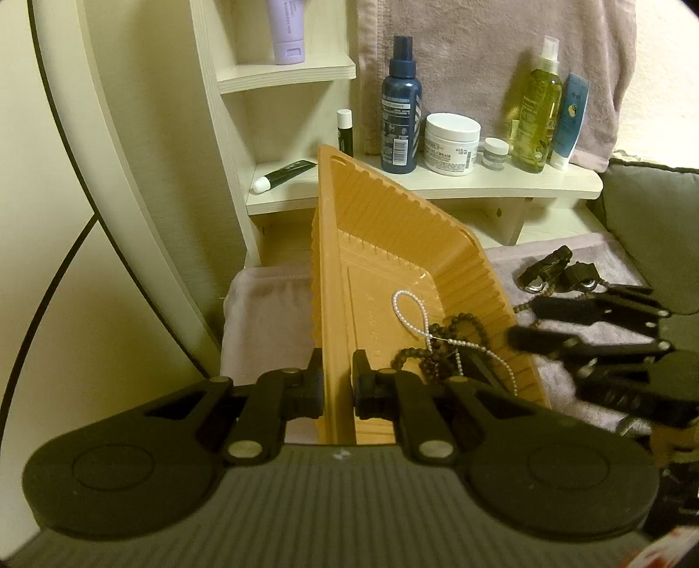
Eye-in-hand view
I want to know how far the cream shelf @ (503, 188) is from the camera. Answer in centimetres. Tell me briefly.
Its depth is about 32.9 cm.

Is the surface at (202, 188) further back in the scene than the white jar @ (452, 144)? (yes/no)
Yes.

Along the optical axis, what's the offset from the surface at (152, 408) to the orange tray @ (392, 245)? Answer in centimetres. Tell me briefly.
Approximately 27.1 cm.

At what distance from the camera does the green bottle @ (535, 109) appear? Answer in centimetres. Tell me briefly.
29.7 cm, roughly.

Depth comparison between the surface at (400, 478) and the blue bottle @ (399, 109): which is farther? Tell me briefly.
The blue bottle @ (399, 109), I'd say.

